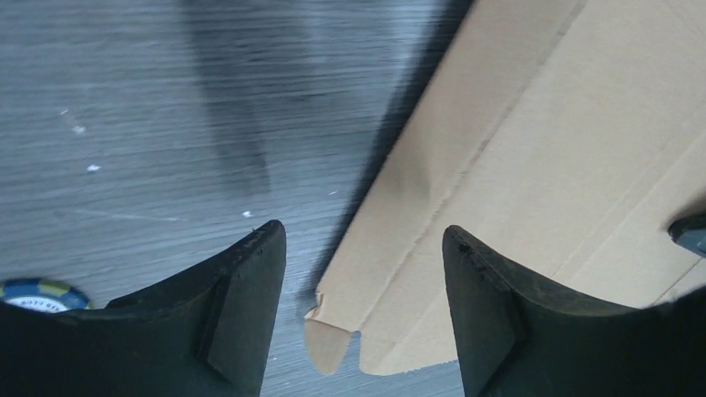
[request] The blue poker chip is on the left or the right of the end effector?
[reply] Left, as far as I can tell.
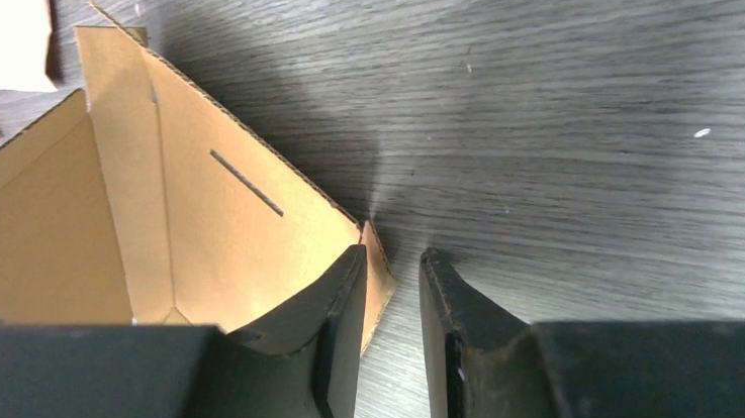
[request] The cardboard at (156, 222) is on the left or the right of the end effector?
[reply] Left, as far as I can tell.
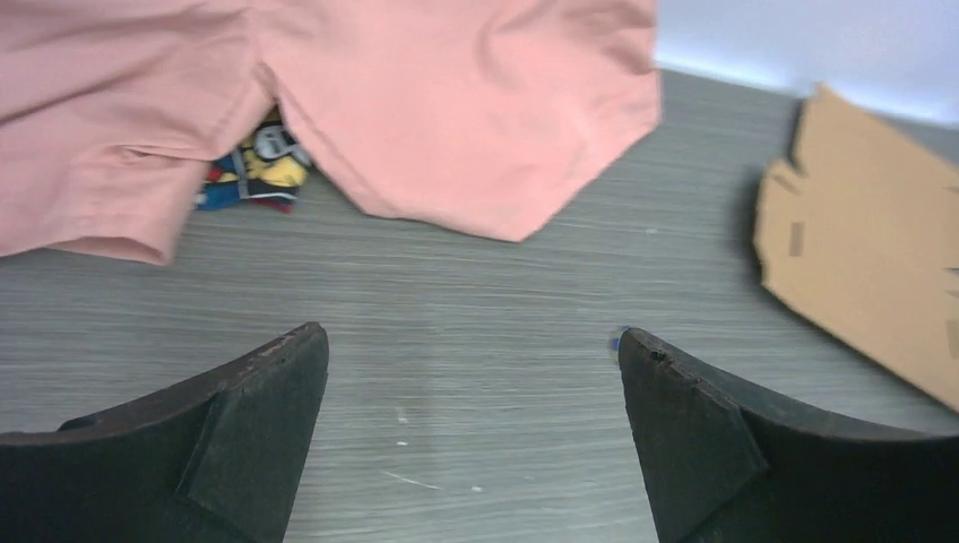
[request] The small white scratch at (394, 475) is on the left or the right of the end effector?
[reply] Left, as far as I can tell.
